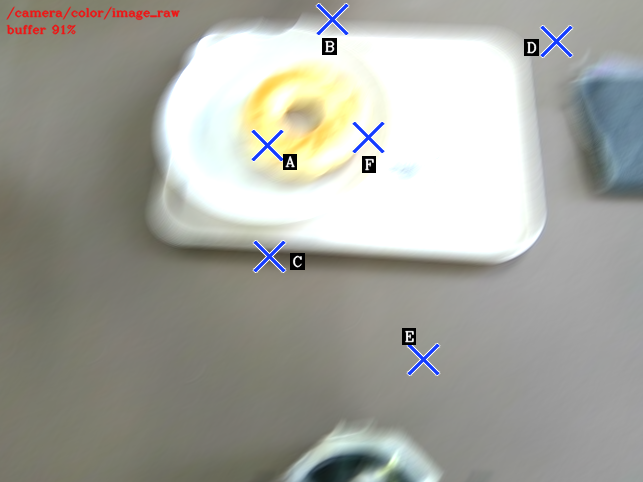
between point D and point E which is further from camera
Of point D and point E, the more distant from the viewpoint is point D.
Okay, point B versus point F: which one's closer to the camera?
Weighing point B against point F for camera distance, the nearer is point F.
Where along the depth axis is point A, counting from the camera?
The scene depth at point A is 0.390m.
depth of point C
In this image, the depth of point C is roughly 0.386m.
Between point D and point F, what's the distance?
Point D and point F are 0.214m apart.
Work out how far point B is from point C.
Measured in 3D, the distance from point B to point C is 0.256m.
